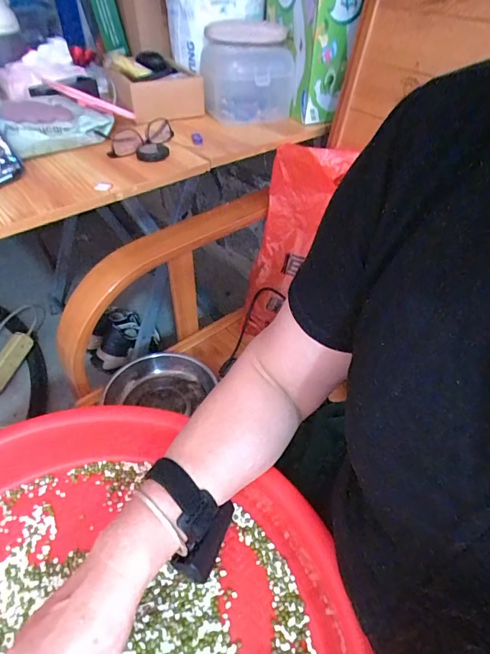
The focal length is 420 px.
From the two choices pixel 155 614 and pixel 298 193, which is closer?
pixel 155 614

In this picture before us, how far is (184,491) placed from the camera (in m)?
0.34

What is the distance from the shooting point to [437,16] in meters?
0.61

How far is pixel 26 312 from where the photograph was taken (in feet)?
4.43

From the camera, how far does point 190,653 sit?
0.35 metres

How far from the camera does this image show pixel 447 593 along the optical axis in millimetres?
207

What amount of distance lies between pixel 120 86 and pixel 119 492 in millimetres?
790

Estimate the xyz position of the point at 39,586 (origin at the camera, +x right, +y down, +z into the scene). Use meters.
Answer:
(-0.196, 0.248, 0.398)

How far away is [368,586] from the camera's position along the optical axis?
11.22 inches

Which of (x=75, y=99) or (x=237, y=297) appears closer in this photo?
(x=75, y=99)

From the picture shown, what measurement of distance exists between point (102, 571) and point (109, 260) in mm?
464

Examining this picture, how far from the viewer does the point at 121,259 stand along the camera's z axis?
0.65 m

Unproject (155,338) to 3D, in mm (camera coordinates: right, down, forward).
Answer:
(-238, 31, 1109)

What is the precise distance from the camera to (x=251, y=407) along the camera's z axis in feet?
1.25

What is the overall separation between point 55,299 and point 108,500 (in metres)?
1.08

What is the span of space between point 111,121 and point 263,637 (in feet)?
2.47

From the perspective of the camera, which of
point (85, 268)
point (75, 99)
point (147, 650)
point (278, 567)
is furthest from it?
point (85, 268)

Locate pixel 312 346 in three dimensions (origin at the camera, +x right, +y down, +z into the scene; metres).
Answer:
(0.055, 0.016, 0.339)

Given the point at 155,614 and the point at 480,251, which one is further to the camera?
the point at 155,614

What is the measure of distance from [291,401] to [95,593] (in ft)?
0.71

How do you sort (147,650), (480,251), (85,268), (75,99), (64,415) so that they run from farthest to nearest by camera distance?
1. (85,268)
2. (75,99)
3. (64,415)
4. (147,650)
5. (480,251)

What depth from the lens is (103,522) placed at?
0.44 meters

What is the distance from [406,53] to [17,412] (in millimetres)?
1191
